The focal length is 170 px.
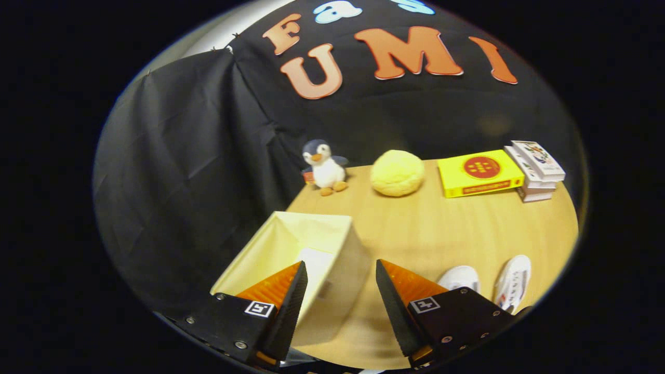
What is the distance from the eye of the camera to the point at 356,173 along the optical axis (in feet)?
2.242

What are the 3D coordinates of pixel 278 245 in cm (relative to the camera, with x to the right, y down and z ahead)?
(-13.2, 13.2, 34.9)

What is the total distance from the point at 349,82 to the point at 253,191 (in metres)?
0.806

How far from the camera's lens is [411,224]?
0.391 m

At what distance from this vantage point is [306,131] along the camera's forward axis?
82.8 centimetres

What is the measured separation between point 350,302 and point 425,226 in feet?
0.852

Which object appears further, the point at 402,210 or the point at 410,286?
the point at 402,210

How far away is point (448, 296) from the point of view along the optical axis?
0.207ft

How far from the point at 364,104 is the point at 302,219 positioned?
582 mm

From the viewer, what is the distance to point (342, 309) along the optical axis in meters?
0.232

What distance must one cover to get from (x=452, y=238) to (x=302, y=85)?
0.887 meters

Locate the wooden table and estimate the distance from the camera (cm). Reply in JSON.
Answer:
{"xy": [447, 229], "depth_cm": 33.5}

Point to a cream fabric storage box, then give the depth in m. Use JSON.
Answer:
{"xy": [340, 260], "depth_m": 0.217}

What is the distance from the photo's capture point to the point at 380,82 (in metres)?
0.502

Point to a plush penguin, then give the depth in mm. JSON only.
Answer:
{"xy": [324, 167], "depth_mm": 585}

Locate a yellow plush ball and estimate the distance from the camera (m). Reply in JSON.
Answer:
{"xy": [398, 173], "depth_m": 0.438}

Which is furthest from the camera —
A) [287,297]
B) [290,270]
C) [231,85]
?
[231,85]

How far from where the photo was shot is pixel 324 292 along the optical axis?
0.598 ft

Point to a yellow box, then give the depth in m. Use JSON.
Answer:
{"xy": [479, 173], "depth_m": 0.361}

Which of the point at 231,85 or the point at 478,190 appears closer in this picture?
the point at 478,190

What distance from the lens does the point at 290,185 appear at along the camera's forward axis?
1.009m

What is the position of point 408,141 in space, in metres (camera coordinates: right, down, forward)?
(0.289, -0.248, 0.627)
